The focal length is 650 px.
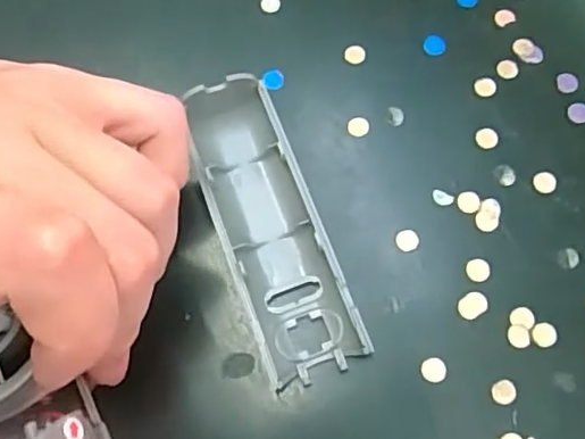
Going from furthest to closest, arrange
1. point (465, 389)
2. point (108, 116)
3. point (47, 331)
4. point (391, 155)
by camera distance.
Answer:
point (391, 155) → point (465, 389) → point (108, 116) → point (47, 331)

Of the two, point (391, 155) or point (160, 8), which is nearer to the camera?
point (391, 155)

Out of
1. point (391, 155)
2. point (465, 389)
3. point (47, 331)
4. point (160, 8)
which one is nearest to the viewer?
point (47, 331)

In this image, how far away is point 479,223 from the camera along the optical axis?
9.01 inches

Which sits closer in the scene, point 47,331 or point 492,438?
point 47,331

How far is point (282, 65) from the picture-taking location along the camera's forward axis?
25.4 centimetres

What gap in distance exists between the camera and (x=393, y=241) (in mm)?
229

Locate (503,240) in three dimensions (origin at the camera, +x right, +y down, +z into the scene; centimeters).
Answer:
(7.5, 0.7, 22.7)

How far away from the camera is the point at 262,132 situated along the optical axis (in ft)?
0.78

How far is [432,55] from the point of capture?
0.827ft

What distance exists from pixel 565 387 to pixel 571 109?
102mm

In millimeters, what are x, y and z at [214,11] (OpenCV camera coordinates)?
(-32, -84, 265)

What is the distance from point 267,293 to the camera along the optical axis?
0.22 m

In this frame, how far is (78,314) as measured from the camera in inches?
5.56

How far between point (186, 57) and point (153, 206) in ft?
0.37

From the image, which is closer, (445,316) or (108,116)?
(108,116)

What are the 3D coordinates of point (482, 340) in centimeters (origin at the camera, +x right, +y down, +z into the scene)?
(6.4, 4.1, 21.6)

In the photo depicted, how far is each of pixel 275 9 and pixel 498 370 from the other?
0.16 metres

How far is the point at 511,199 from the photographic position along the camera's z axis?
231 millimetres

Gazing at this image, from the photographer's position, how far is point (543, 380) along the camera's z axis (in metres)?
0.21

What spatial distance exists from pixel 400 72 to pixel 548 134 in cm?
6.0

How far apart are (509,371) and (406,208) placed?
0.07m

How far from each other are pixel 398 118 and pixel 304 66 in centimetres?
4.2
